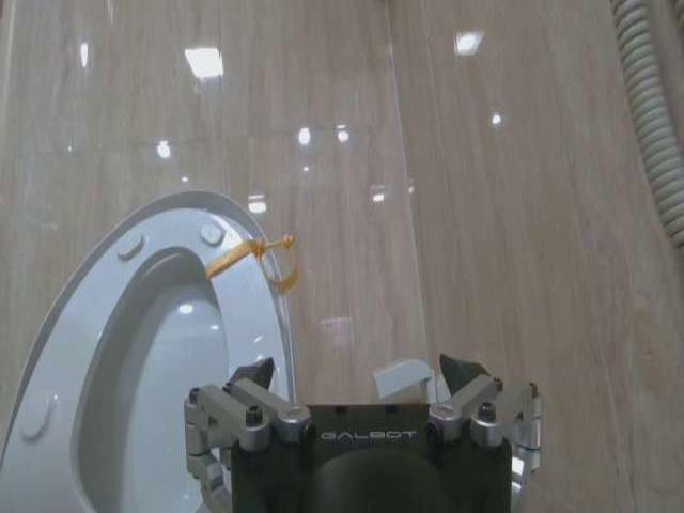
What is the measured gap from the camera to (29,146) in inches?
34.04

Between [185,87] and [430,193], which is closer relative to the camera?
[430,193]

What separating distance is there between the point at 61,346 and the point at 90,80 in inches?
26.73

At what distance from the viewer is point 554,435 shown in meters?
0.38

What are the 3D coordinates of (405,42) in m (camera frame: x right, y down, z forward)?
(0.153, -0.402, 0.849)

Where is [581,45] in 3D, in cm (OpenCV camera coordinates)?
(21.8, -14.6, 31.0)

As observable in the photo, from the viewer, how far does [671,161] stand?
236 mm

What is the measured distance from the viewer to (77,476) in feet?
1.39

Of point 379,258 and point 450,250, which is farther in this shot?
point 379,258

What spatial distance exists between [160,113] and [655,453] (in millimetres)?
1043

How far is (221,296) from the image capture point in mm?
502

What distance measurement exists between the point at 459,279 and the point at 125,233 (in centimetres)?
57.1

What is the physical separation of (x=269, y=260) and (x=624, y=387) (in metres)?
0.44

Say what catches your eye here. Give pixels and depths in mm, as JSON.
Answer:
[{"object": "lid", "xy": [161, 352], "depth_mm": 540}]

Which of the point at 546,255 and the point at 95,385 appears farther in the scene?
the point at 95,385

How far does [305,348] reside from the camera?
0.81 m

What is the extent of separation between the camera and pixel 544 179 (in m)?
0.37

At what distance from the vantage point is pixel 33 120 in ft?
2.88
